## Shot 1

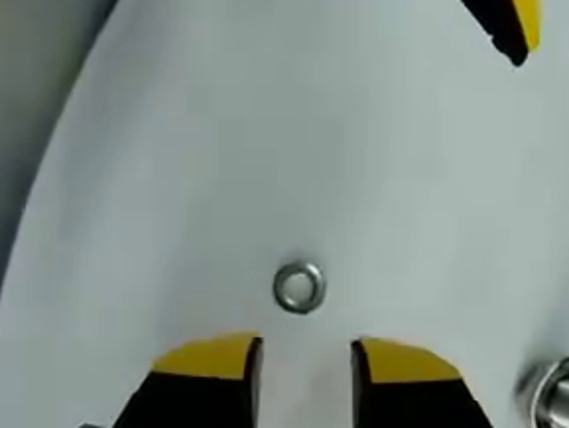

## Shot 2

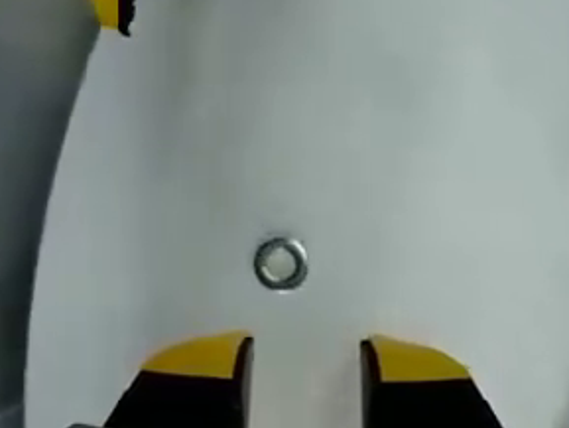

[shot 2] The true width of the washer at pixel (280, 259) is 0.020 meters.
